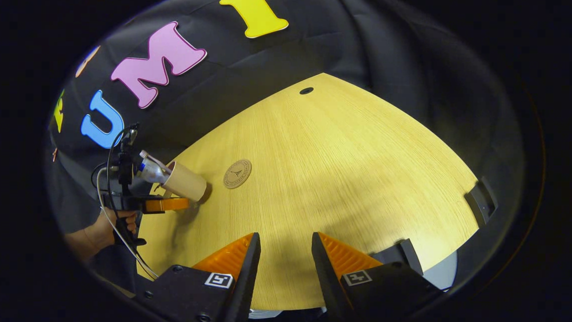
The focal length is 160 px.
I need to know which is nearer the camera, the point at (x=239, y=148) or the point at (x=212, y=216).
The point at (x=212, y=216)

Of the point at (x=292, y=192) and the point at (x=157, y=244), which one is farther from the camera?
The point at (x=157, y=244)

How far from the camera would you say the point at (x=238, y=131) is? Answer in millimetres.
544 millimeters

What's the length of the vector from the point at (x=349, y=66) to the point at (x=316, y=85)? Answer in millimetres.
223 millimeters

Find the distance between the point at (x=349, y=66) and the camera. Answer in millimetres.
547 millimeters

